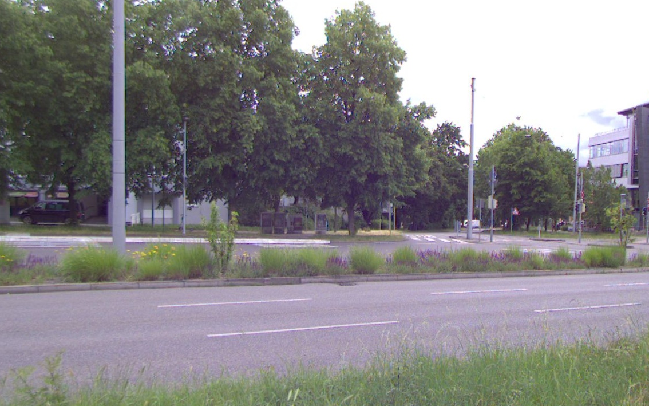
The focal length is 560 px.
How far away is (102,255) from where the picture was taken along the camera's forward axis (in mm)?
13230

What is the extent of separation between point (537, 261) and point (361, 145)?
53.8ft

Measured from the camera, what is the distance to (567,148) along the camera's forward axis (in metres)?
65.1

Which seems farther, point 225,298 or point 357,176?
point 357,176

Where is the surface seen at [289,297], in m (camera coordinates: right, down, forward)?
(-0.67, 1.79, 11.07)

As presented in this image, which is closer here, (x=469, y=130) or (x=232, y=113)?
(x=232, y=113)

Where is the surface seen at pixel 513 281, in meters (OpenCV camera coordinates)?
(5.05, 2.01, 14.71)

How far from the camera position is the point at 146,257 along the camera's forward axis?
13.4 metres

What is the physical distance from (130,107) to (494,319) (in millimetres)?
26414

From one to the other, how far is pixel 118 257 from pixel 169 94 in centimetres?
1903

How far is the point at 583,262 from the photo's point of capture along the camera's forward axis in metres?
20.2

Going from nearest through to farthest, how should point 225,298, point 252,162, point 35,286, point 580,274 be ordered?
point 225,298 → point 35,286 → point 580,274 → point 252,162

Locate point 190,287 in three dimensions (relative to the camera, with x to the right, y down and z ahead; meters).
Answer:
(-2.90, 1.77, 12.35)

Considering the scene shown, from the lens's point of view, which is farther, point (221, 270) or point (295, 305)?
point (221, 270)

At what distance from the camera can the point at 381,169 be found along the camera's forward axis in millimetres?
36259

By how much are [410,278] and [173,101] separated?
21.5 m

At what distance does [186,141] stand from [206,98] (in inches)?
152

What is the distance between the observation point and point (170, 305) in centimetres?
984

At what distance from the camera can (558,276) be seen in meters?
16.3

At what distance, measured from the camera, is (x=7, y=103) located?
29.0 m

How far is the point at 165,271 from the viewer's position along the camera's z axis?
13.9 metres

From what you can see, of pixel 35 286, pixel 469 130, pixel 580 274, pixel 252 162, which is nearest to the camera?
pixel 35 286

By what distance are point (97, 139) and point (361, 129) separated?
14.7 metres
